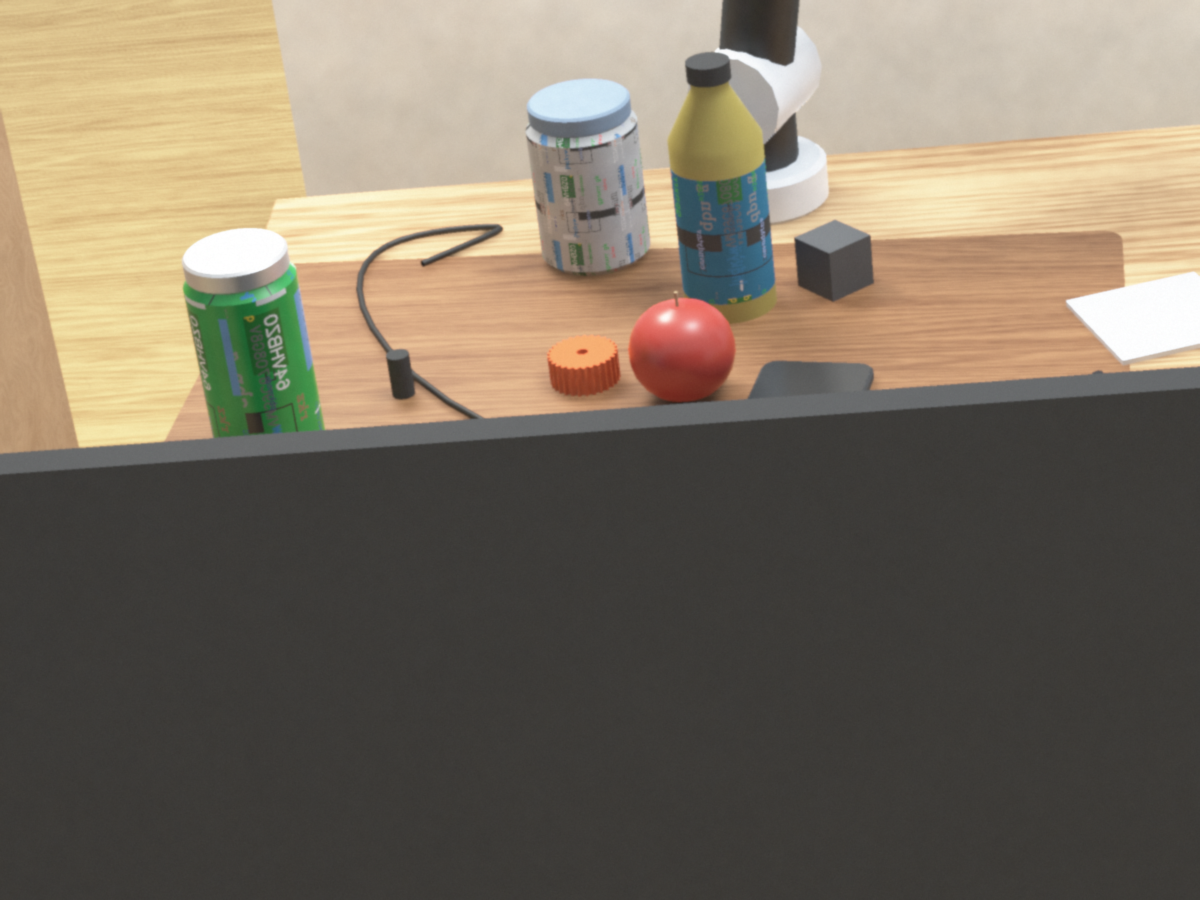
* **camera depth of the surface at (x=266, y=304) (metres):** 1.76
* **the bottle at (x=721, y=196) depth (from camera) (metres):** 1.89
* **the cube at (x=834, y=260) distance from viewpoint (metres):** 1.94
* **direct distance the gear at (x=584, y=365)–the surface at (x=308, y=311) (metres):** 0.26
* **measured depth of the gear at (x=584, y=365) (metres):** 1.86
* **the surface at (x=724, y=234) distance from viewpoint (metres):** 1.90
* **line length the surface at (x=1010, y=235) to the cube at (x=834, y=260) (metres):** 0.15
